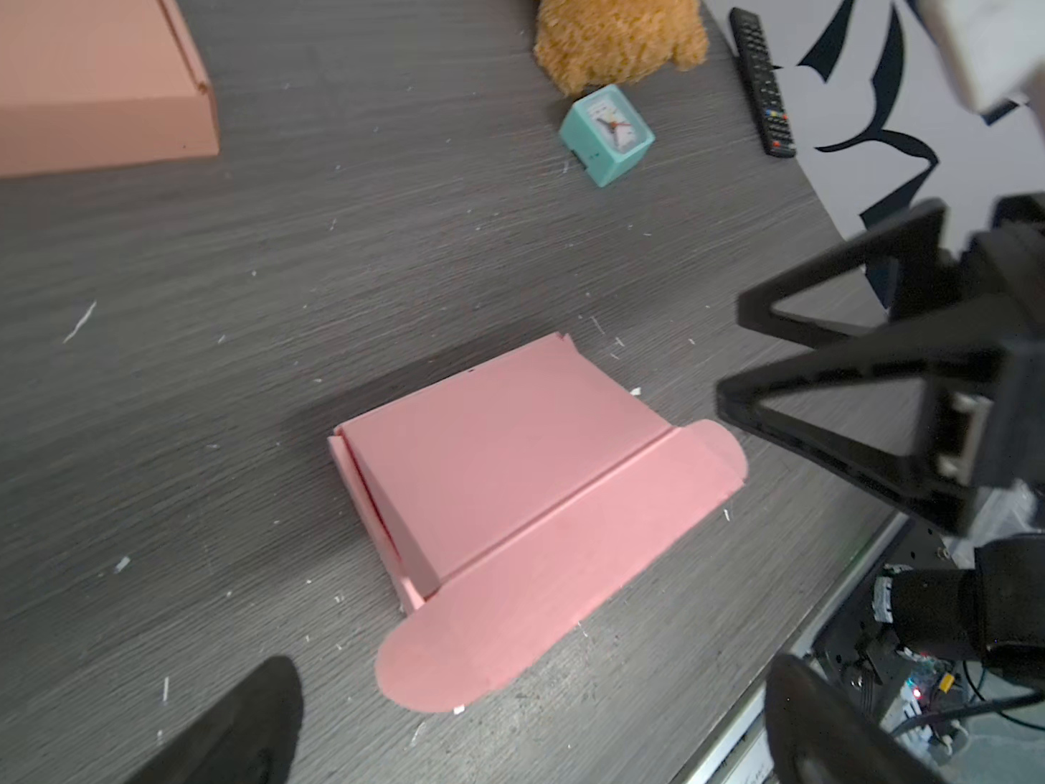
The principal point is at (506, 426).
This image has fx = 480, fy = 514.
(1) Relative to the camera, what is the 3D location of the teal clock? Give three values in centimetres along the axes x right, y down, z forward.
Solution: 6.6, -21.4, 39.9
